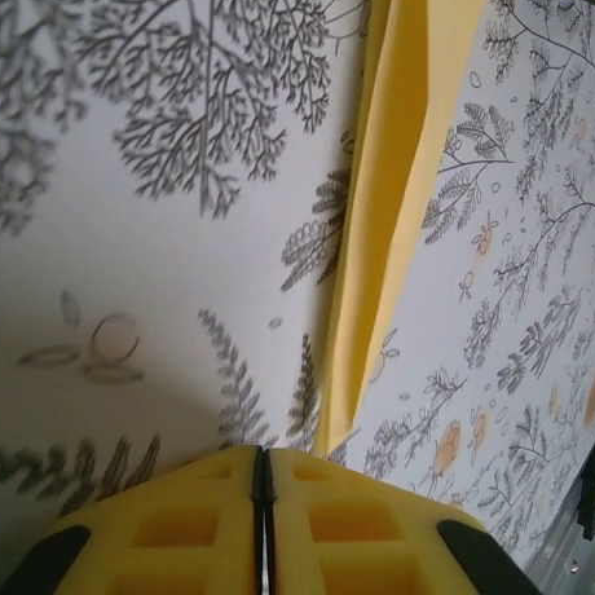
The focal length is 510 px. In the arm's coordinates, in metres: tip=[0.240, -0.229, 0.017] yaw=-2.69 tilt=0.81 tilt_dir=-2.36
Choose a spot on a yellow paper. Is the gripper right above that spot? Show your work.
Yellow paper: at (432, 9)
Going straight down, the gripper lands at: (245, 459)
Error right in the image ≈ 0.045 m
Error up in the image ≈ 0.086 m
Image right, in the arm's axes = (cos(yaw), sin(yaw)) = (cos(-2.69), sin(-2.69)) = (-0.900, -0.436)
Image up, in the arm's axes = (-sin(yaw), cos(yaw)) = (0.436, -0.900)
Move = error right × image right + error up × image up = 0.045 × (-0.900, -0.436) + 0.086 × (0.436, -0.900) = (-0.003, -0.097) m
Target = tip + move = (0.240, -0.229) + (-0.003, -0.097) = (0.237, -0.326) m
Length of the move = √((-0.003)² + (-0.097)²) = 0.097 m
Lined up (within 0.02 m)? 0.097 ≥ 0.02, so no
